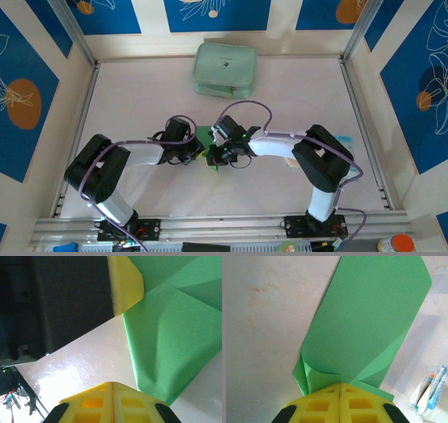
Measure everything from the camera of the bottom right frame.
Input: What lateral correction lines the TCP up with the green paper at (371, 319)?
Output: 2.1cm right.
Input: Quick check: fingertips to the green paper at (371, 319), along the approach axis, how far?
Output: Roughly 1.8cm.
